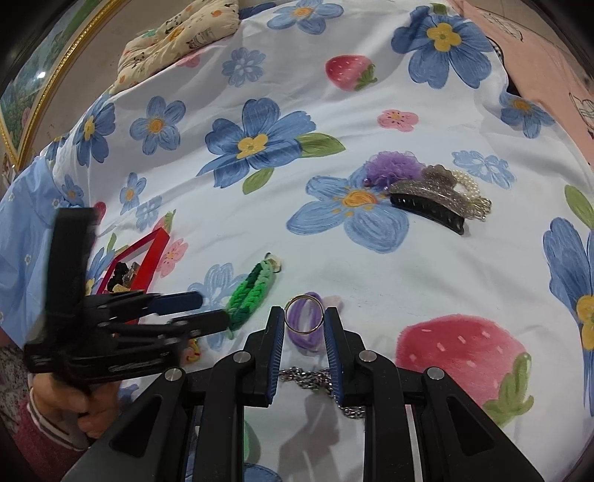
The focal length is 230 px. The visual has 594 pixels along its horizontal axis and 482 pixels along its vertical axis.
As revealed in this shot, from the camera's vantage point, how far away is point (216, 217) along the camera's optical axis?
343 mm

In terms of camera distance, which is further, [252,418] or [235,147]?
[235,147]

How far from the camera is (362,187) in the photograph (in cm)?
27.5

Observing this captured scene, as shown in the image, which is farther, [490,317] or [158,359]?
[490,317]

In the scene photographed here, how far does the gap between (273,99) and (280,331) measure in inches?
20.44

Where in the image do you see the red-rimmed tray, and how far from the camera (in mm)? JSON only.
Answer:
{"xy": [149, 256], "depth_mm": 327}

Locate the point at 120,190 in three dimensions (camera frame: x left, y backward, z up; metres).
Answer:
(0.586, -0.546, 0.208)

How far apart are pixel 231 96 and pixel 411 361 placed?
1.948ft

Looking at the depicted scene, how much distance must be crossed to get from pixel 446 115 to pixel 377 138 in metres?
0.17

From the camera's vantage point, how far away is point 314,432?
0.406 ft

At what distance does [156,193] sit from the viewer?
1.635 feet

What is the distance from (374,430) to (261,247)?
0.23 metres

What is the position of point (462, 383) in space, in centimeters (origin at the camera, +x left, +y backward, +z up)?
(-10.4, -10.4, -8.4)

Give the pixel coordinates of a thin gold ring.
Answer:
(303,313)

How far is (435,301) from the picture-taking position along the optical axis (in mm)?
157

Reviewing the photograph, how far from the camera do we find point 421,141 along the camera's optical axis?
1.016 ft

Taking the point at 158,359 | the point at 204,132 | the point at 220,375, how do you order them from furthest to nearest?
the point at 204,132
the point at 158,359
the point at 220,375

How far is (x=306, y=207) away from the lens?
0.931 feet

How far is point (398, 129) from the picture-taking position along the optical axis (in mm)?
345
